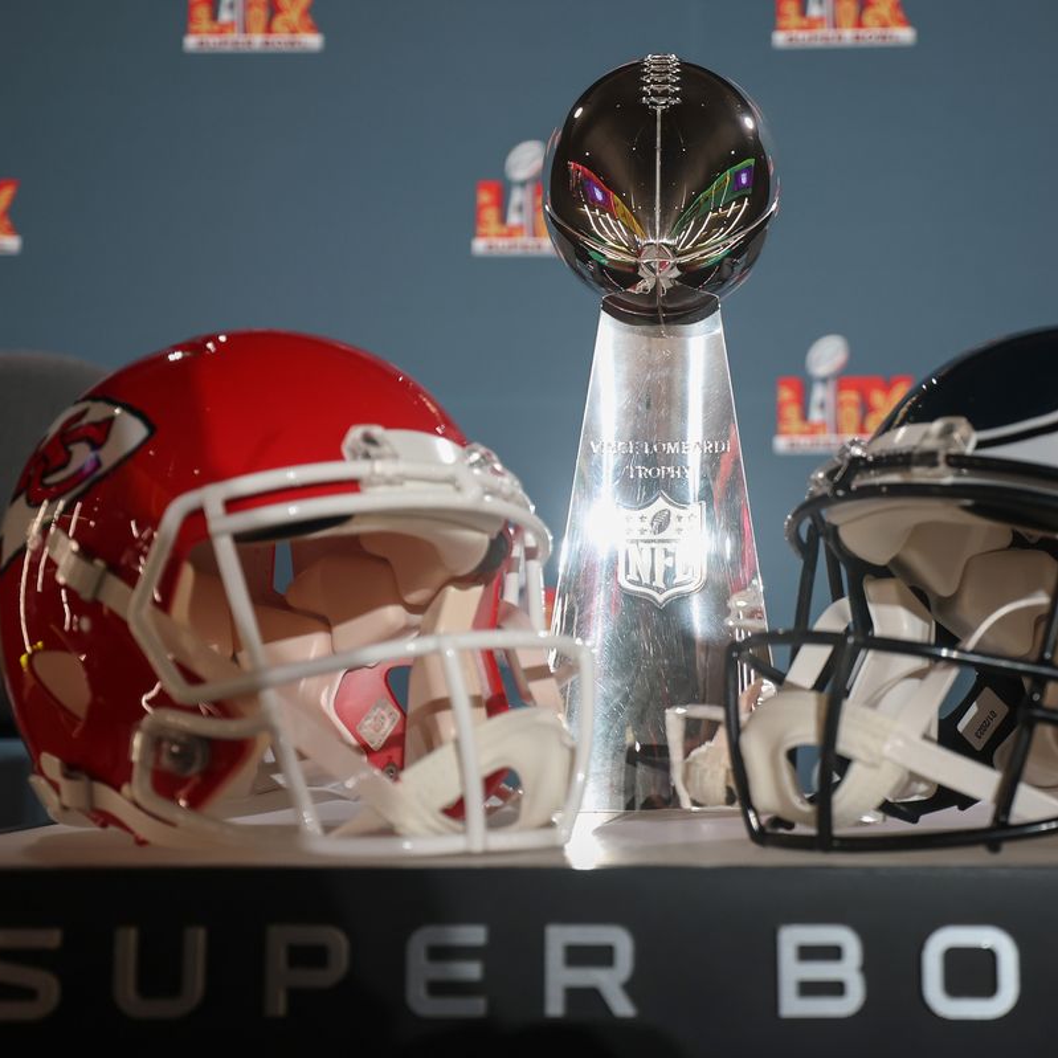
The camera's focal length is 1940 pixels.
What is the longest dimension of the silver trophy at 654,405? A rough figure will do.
2 ft
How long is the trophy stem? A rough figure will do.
1 ft
